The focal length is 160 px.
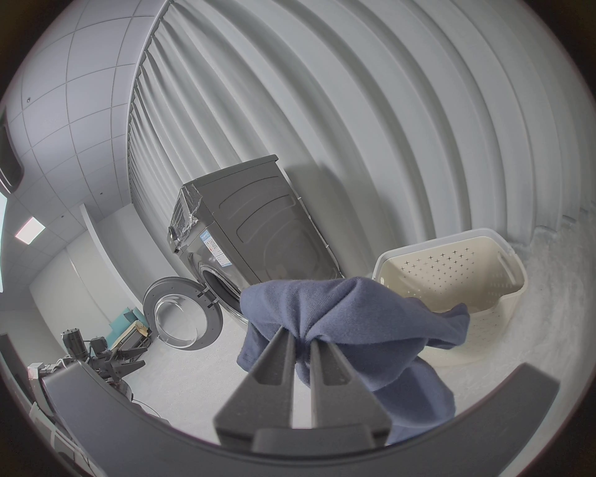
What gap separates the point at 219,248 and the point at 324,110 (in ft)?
2.179

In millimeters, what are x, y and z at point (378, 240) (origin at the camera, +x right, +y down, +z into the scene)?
(385, 11, 732)

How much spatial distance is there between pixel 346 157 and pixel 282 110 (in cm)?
38.8

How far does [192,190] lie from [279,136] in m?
0.522

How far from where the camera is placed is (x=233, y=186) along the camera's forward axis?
0.437 meters

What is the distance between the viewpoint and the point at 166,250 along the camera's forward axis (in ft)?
9.220

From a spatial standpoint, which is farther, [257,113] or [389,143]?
[257,113]

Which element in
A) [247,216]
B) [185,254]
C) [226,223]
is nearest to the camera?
[226,223]

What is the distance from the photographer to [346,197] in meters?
0.679

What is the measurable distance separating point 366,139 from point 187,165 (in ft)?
4.173

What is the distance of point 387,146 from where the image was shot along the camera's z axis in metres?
0.496

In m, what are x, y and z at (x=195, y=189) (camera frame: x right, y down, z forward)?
(-0.253, -0.119, 0.347)

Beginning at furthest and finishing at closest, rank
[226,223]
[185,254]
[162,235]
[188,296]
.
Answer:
[162,235]
[188,296]
[185,254]
[226,223]

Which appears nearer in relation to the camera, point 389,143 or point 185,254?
point 389,143

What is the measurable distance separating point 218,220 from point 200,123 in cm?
93.3

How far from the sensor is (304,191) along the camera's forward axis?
752mm

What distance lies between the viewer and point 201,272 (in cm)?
62.3

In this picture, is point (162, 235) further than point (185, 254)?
Yes

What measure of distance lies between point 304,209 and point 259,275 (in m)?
0.343

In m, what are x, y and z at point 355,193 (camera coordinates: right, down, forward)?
(0.246, -0.193, 0.661)

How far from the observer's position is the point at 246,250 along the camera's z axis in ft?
1.382

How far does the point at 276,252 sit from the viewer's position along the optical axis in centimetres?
49.7

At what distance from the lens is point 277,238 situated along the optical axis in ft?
1.688
